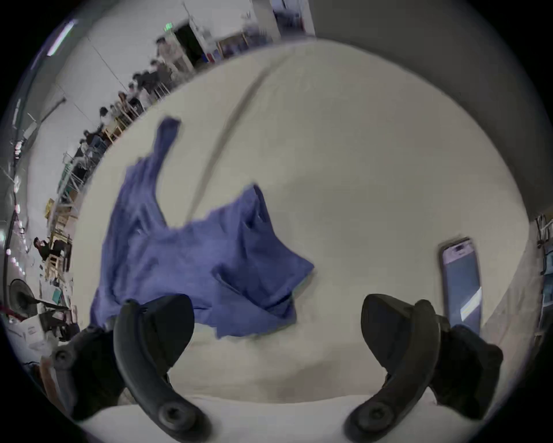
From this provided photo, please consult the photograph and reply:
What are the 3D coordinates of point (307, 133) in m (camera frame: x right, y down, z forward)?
(0.052, -0.149, 0.249)

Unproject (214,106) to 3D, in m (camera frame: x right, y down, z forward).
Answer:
(-0.179, -0.331, 0.373)

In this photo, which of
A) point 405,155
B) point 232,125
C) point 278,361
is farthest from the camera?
point 232,125

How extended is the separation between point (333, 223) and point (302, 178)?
7.6 centimetres

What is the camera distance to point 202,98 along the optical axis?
1.437ft

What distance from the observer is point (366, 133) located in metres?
0.23

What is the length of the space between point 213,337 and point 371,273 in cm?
21.0

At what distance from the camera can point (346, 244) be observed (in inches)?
7.13

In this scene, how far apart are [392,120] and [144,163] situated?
0.61m

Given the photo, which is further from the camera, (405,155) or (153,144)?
(153,144)

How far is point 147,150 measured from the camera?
401mm

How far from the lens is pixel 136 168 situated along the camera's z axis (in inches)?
13.66

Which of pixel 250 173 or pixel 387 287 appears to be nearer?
pixel 387 287

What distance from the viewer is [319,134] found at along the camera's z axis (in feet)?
0.80

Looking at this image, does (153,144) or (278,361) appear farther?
(153,144)

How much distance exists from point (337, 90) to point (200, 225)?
0.41 m

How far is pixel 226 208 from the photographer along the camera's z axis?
0.22m

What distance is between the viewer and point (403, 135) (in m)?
0.21

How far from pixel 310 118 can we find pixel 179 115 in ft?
1.56

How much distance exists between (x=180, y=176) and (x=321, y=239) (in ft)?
0.94

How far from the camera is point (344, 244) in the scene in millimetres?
182

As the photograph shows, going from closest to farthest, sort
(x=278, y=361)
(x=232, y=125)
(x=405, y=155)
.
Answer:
(x=278, y=361) → (x=405, y=155) → (x=232, y=125)

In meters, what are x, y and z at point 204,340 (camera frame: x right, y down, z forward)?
(-0.096, 0.158, 0.168)
